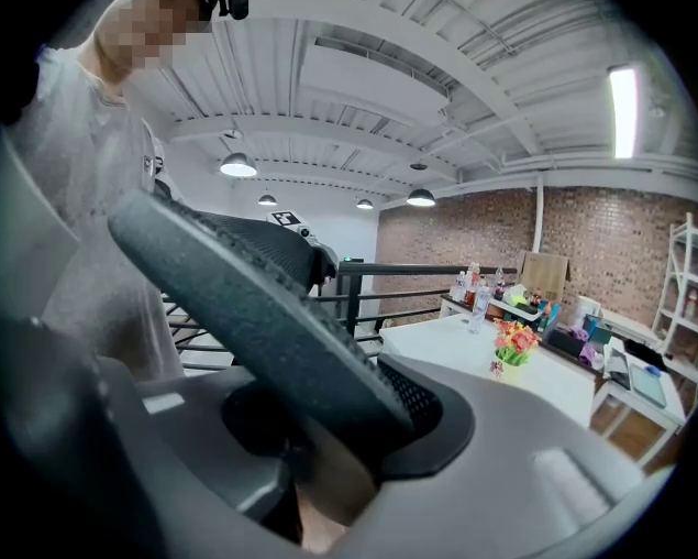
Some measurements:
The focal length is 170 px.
- Camera distance of the point at x=338, y=139 (m)?
- ~2.03 metres.
- Camera distance of the point at x=401, y=341 (m)?
- ~0.62 metres.
- Camera distance of the point at x=324, y=123 (m)?
- ~1.90 metres.
- Camera distance of the point at x=378, y=148 (m)?
- ~2.22 metres.
- Camera distance of the point at x=303, y=185 (m)?
- ~5.05 metres.
- Camera distance of the point at x=211, y=198 (m)?
- ~3.19 metres.
